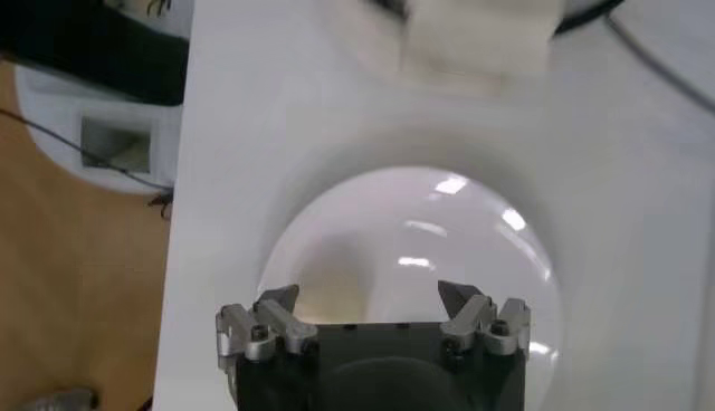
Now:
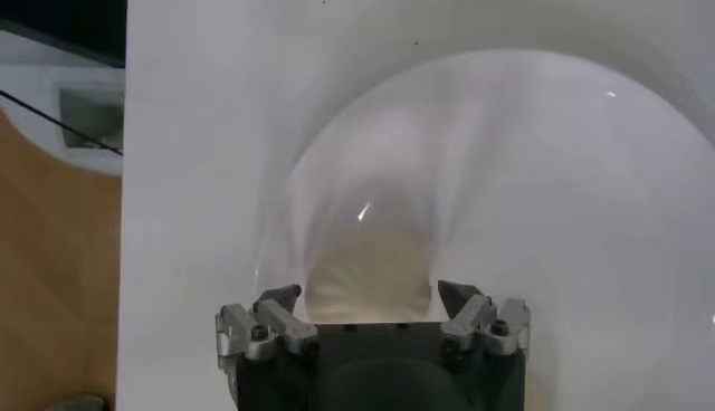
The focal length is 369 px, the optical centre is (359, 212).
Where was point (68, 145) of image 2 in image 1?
[84, 166]
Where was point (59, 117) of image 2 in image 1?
[80, 143]
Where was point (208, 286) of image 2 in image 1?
[222, 302]
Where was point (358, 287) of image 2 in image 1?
[320, 307]
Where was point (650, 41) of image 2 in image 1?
[513, 160]
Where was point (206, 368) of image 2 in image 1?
[218, 356]
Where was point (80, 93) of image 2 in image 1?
[98, 121]
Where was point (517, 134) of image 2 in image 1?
[425, 216]
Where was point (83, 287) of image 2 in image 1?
[81, 288]
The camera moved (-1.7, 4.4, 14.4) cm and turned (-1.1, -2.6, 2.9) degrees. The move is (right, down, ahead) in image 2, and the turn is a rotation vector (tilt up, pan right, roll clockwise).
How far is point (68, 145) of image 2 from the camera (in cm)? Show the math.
Same point in image 1: (84, 166)
Lens distortion: small
Without the rotation = (84, 166) rotated by (1.1, 2.6, -2.9) degrees = (107, 174)
Shift in x = 107 − 68 = 39 px
Pixels from centre = 107 − 359 = -252 px
Depth = (focal length × move right − pixels from centre × move ahead) / shift = (369 × (-1.7) − (-252) × 14.4) / 39 = (-627.3 − (-3628.8)) / 39 = 3001.5 / 39 = 77.0 cm
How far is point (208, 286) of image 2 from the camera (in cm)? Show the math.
Same point in image 1: (222, 302)
Lens distortion: small
Without the rotation = (222, 302) rotated by (1.1, 2.6, -2.9) degrees = (246, 299)
Shift in x = 246 − 208 = 38 px
Pixels from centre = 246 − 359 = -113 px
Depth = (focal length × move right − pixels from centre × move ahead) / shift = (369 × (-1.7) − (-113) × 14.4) / 38 = (-627.3 − (-1627.2)) / 38 = 999.9 / 38 = 26.3 cm
